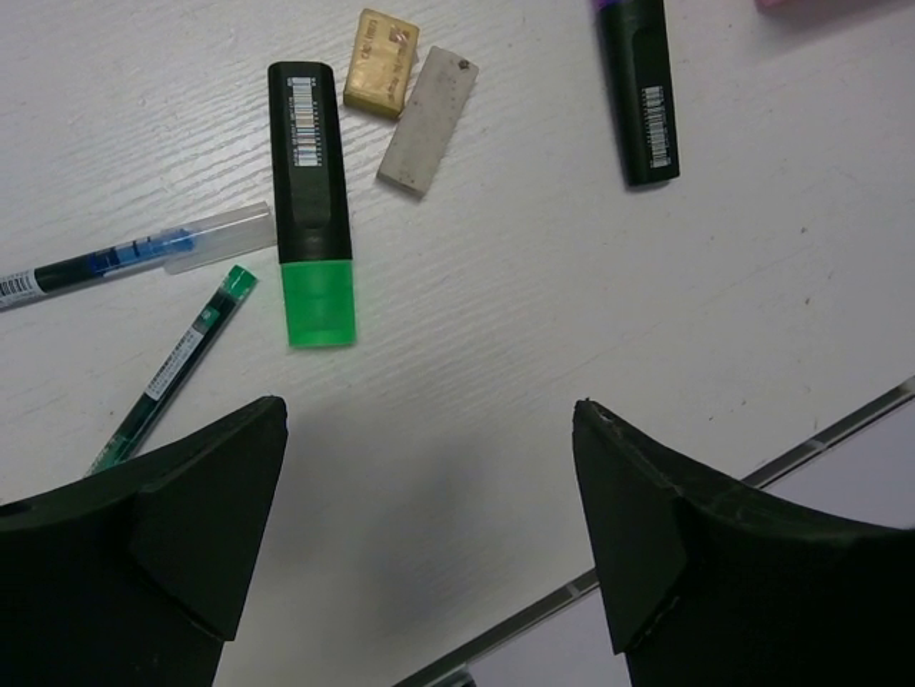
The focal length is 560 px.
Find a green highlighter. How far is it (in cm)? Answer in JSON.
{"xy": [309, 175], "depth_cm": 20.4}
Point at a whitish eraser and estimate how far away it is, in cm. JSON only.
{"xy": [446, 79], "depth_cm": 21.4}
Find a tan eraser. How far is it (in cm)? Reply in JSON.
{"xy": [386, 39], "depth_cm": 20.6}
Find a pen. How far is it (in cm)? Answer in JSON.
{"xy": [239, 282], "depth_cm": 21.2}
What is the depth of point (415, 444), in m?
0.240
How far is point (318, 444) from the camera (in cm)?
23.1
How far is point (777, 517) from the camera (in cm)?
7.2
